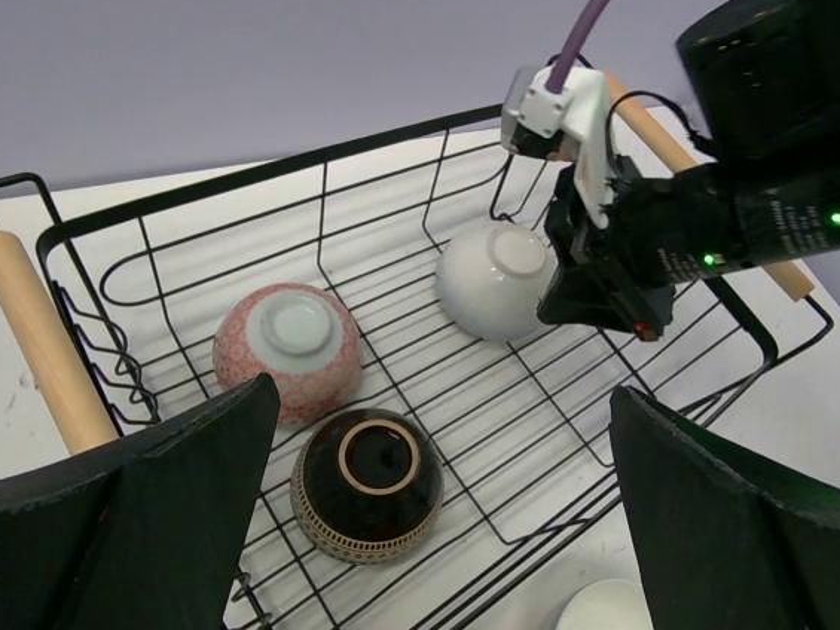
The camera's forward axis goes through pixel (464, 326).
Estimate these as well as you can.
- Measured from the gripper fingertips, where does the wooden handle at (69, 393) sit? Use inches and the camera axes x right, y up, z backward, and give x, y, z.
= [-6.5, -0.4, -3.9]
